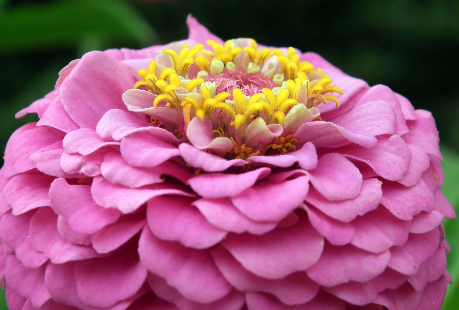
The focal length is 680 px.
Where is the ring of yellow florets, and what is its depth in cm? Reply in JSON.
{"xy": [234, 103], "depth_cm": 10.1}
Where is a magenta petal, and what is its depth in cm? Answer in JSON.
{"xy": [254, 283], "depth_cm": 8.4}
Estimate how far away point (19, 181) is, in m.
0.09
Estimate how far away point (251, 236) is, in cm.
8.5
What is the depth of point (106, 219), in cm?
8.6
